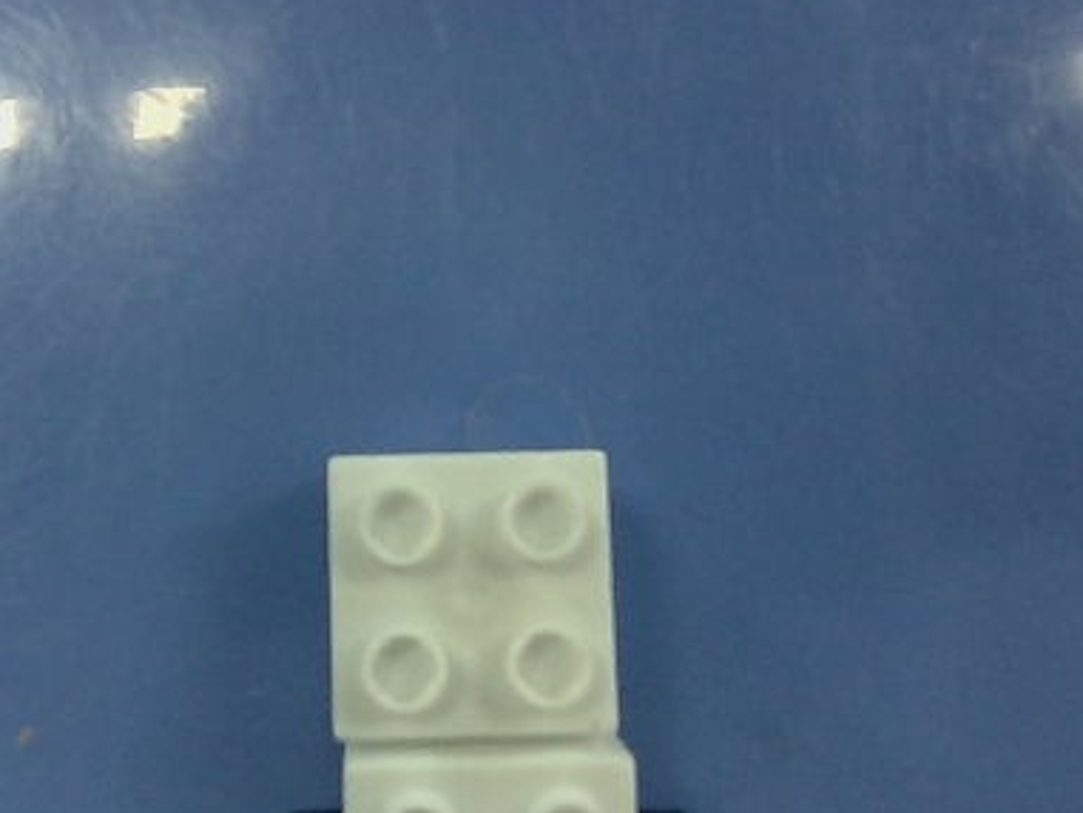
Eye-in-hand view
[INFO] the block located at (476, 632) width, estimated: 3.1 centimeters.
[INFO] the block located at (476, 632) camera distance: 14.8 centimeters.
